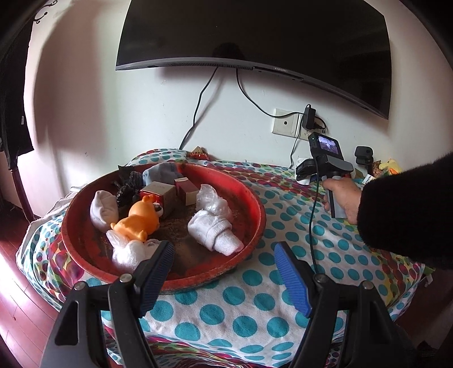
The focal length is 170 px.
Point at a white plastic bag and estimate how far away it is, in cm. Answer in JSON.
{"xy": [209, 201], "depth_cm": 28.1}
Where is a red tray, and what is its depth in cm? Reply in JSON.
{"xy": [195, 266], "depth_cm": 20.2}
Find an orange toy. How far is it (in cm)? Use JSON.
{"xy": [142, 222], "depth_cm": 19.9}
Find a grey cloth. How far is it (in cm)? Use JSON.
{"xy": [166, 173], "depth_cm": 35.0}
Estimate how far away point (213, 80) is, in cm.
46.9
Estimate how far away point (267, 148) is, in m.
0.57
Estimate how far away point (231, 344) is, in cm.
12.6
